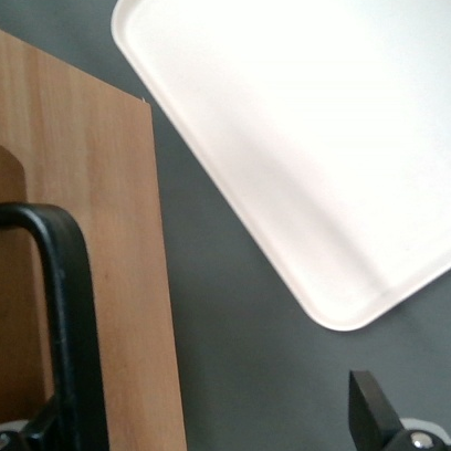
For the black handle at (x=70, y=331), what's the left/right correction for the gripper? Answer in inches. Something like 1.6 in left.
